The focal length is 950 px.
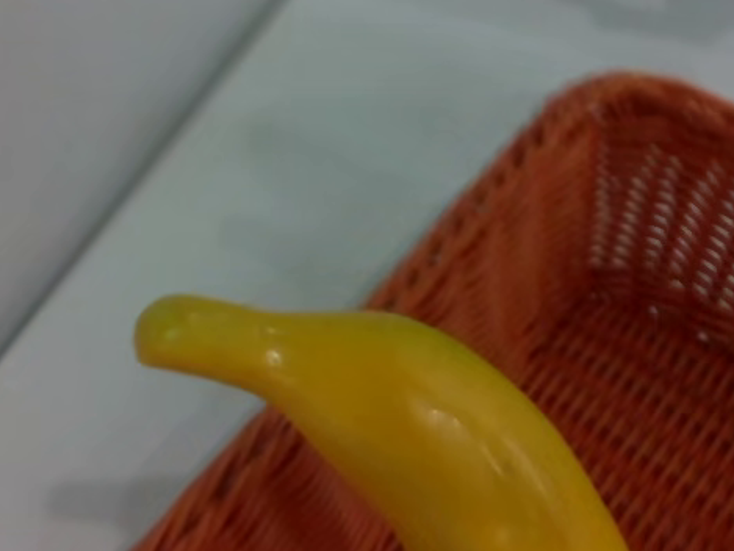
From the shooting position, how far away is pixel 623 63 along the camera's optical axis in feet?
1.597

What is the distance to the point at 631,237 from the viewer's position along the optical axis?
384mm

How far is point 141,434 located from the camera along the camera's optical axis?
372 millimetres

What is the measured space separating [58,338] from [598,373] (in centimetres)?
22.2

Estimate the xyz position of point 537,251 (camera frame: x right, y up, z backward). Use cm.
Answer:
(6.3, 0.9, -35.8)

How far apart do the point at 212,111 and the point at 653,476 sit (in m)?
0.263

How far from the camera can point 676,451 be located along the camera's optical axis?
1.185 feet

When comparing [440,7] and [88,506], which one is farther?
[440,7]

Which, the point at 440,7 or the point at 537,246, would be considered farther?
the point at 440,7

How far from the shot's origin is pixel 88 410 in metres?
0.378

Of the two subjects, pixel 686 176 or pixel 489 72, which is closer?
pixel 686 176

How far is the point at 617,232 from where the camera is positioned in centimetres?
38.5

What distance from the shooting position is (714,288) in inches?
14.75

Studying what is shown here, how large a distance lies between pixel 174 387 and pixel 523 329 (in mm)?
142

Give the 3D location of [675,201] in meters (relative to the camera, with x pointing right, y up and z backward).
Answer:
(0.114, 0.027, -0.360)

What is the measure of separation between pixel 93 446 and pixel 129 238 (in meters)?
0.100

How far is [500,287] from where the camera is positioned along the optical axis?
0.345m
